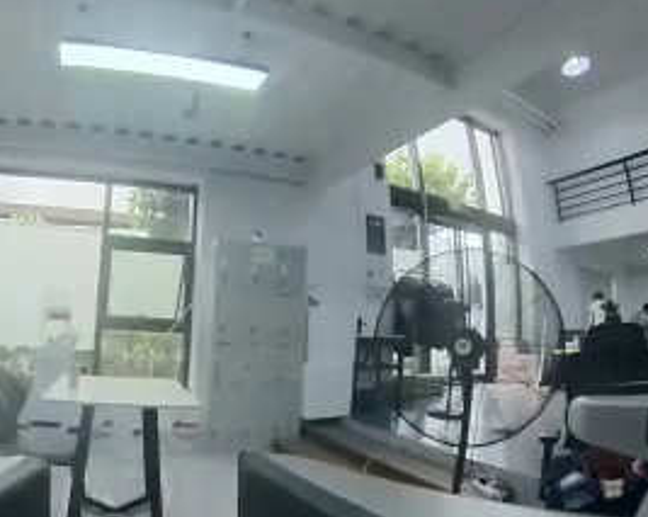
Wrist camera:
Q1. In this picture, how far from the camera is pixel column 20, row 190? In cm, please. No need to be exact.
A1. 295 cm.

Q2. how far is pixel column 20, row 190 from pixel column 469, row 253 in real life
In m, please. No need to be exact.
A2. 6.68 m.

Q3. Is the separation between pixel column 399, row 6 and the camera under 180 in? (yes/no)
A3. Yes.

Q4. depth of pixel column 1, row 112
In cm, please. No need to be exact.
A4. 241 cm.

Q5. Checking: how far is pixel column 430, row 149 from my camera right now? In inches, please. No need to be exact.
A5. 267 in.

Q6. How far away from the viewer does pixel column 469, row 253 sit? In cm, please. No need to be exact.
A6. 661 cm.

